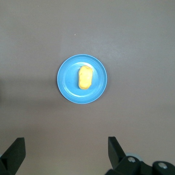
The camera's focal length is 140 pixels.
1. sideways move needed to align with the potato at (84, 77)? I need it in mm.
48 right
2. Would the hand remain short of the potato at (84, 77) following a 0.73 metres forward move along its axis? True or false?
false
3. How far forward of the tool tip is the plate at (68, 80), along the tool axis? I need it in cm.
42.2
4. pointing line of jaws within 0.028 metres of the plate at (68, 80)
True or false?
false
